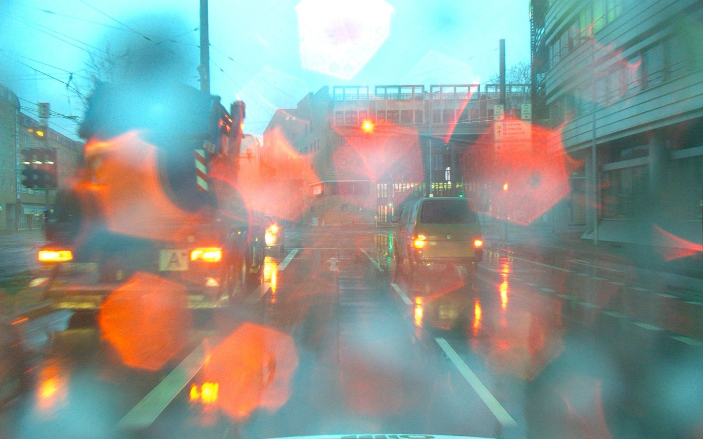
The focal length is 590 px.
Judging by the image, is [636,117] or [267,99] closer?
[267,99]

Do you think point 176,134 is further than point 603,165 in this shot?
No

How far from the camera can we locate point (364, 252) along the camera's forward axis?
1457 cm

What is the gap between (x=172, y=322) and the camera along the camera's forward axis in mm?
8041

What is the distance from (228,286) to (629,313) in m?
6.24

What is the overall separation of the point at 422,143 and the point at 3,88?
2440cm

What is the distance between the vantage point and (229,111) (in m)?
9.00

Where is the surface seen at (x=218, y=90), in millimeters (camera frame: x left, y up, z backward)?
(2130, 1828, -9059)

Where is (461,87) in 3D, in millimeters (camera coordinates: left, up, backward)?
(-6281, 7361, -35621)

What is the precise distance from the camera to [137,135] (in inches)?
343

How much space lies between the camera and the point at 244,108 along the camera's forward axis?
9.12 metres

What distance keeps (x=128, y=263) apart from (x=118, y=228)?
921 millimetres

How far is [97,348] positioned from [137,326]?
0.60 metres

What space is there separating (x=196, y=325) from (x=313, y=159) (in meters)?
3.03

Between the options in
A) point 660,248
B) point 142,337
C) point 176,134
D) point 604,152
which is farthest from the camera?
point 604,152

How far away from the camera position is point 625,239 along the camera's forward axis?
24.6 m

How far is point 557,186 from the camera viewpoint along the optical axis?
115 feet

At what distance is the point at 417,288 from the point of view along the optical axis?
47.3 feet

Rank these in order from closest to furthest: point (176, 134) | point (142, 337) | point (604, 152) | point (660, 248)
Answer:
point (142, 337), point (176, 134), point (660, 248), point (604, 152)

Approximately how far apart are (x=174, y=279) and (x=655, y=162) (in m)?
20.1

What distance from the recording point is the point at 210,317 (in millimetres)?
8080

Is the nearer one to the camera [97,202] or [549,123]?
[97,202]

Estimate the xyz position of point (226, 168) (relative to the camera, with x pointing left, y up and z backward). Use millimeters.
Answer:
(2023, 694, -9147)
